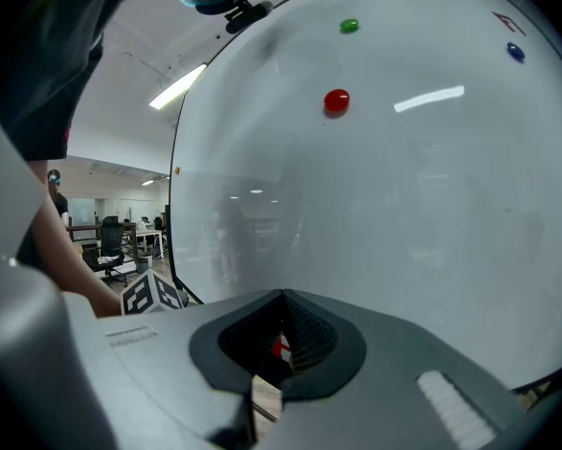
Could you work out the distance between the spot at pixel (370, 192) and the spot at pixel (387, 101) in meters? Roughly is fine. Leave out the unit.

0.10

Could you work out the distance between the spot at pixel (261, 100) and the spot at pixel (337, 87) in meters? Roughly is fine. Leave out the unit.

0.13

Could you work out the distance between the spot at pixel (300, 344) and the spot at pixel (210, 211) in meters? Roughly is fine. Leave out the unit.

0.31

